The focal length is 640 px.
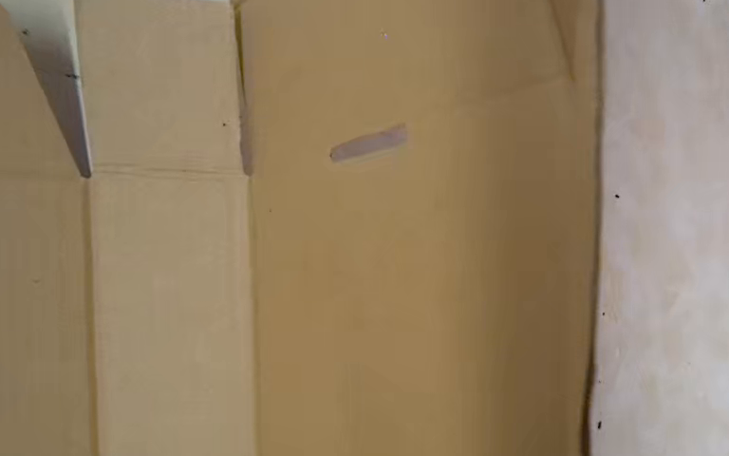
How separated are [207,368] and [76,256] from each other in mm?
51

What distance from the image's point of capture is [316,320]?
208 millimetres

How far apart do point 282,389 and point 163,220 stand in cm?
6.7

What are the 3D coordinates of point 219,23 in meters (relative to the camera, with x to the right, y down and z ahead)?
(-0.044, -0.064, 0.255)

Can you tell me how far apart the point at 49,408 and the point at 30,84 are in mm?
93

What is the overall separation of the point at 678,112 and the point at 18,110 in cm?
32.6

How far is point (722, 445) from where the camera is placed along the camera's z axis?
367 millimetres

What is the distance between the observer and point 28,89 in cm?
23.9

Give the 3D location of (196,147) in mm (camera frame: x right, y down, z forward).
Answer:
(-52, -24, 252)

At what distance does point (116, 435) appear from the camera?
0.238 metres

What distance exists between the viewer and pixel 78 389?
23.7 cm

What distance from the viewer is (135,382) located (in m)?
0.241

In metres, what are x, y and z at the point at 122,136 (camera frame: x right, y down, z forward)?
(-0.073, -0.026, 0.247)

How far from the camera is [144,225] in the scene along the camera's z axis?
0.247 m

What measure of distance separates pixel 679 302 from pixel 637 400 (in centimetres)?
6.8

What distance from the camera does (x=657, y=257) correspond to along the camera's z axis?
35.8 cm

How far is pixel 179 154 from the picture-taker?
0.251 meters
